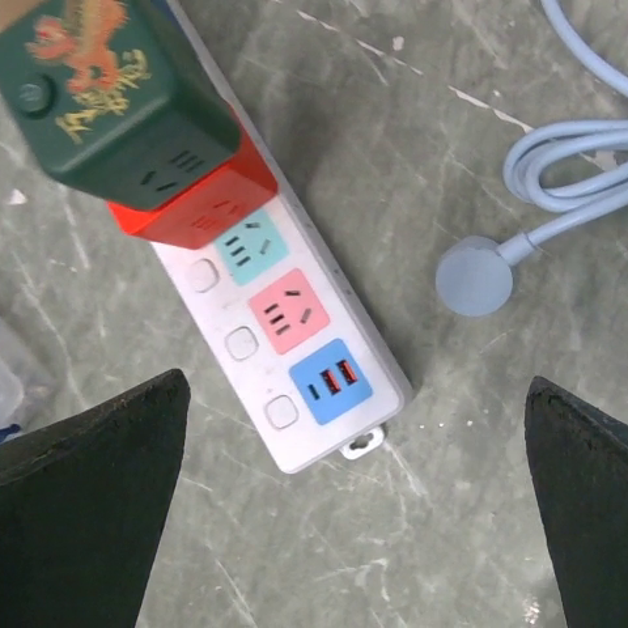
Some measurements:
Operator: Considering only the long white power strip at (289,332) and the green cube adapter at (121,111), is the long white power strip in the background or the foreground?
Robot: The background
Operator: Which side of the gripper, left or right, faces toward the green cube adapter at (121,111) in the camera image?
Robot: Left
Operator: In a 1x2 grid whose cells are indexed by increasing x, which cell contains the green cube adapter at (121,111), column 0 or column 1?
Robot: Column 0
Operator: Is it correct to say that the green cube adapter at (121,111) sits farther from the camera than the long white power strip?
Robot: No
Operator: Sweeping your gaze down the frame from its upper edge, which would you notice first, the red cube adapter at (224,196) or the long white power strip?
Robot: The red cube adapter
